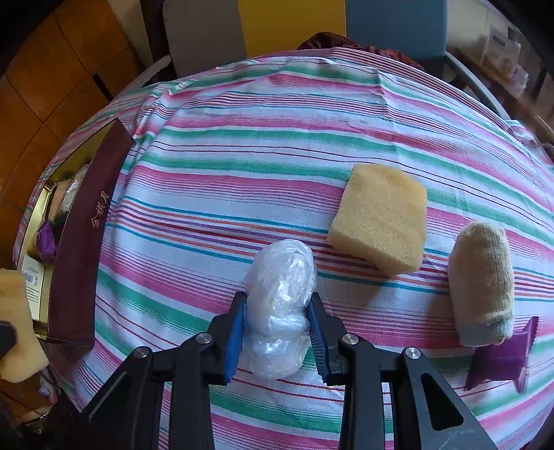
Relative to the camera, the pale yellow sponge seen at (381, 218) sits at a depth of 10.7 centimeters.
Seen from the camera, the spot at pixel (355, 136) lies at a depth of 17.6 centimeters.
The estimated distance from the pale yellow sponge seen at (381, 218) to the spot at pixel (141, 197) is 20.3 centimeters.
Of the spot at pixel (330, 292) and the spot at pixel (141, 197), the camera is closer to the spot at pixel (330, 292).
